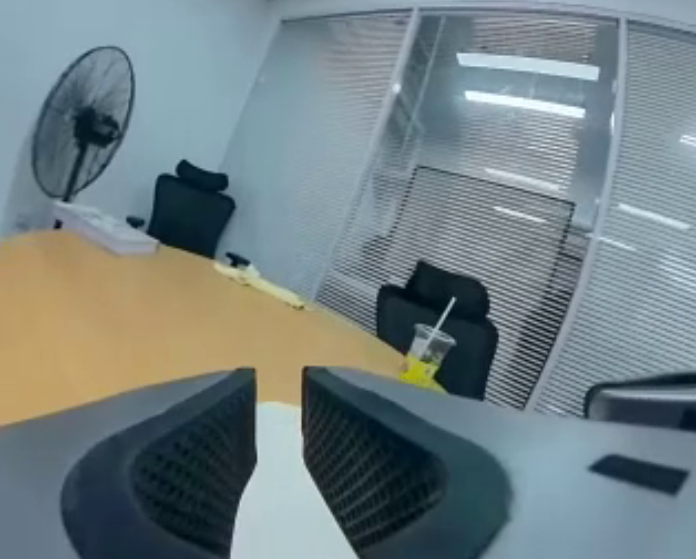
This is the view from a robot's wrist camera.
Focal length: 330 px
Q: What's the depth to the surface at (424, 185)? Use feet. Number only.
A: 5.1
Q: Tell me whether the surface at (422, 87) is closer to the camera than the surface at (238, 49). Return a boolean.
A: true
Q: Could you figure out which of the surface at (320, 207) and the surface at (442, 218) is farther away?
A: surface at (320, 207)
